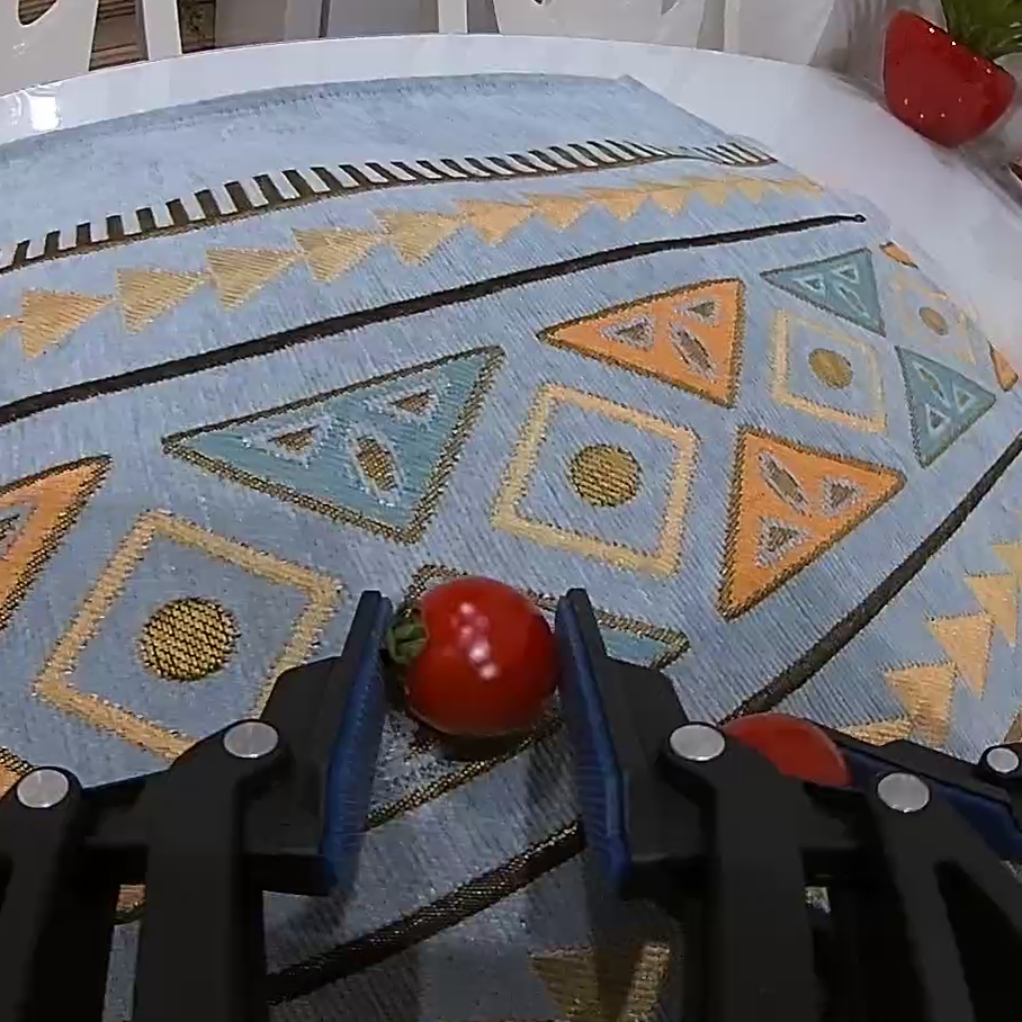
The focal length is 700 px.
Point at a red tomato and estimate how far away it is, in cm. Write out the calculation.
Pixel: (478, 652)
Edges: (405, 683), (552, 634)
Apparent size = sqrt((552 - 405)**2 + (683 - 634)**2) = 155 px
Real size ~ 2.5 cm
Depth = focal length * real size / apparent size = 700 * 2.5 / 155 = 11.3 cm
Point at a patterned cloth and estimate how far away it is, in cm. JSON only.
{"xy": [9, 464], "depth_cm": 13.0}
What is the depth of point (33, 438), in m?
0.14
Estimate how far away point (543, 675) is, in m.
0.11
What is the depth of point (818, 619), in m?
0.15
